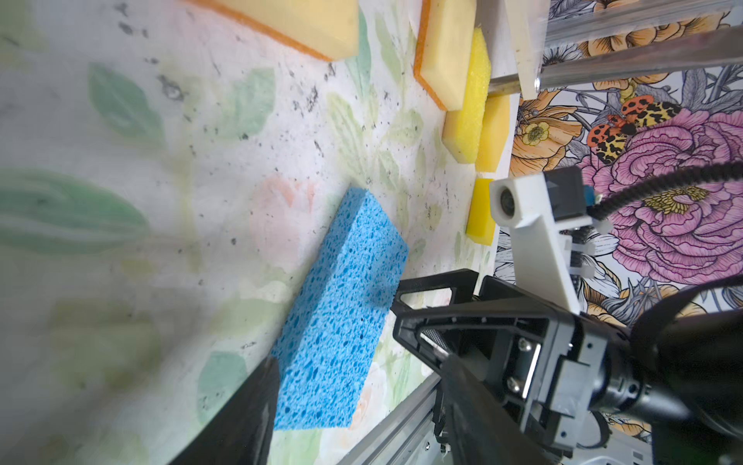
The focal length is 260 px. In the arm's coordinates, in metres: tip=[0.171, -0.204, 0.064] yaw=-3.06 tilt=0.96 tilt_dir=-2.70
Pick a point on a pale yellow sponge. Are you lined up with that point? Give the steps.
Pale yellow sponge: pixel (496, 121)
Where the gripper would land, going straight down: (267, 324)
Gap right in the image: about 0.353 m
Gap up in the image: about 0.135 m
Image right, in the arm's axes = (cos(yaw), sin(yaw)) = (cos(-3.06), sin(-3.06)) = (-0.997, -0.082)
Image up, in the arm's axes = (-sin(yaw), cos(yaw)) = (0.082, -0.997)
Move = gap right * image right + gap up * image up = 0.353 * (-0.997, -0.082) + 0.135 * (0.082, -0.997) = (-0.341, -0.164) m
Goal = tip + move = (0.171, -0.204) + (-0.341, -0.164) = (-0.170, -0.368) m
Distance to move = sqrt((-0.341)^2 + (-0.164)^2) = 0.378 m
Lined up (within 0.02 m)? 0.378 >= 0.02, so no
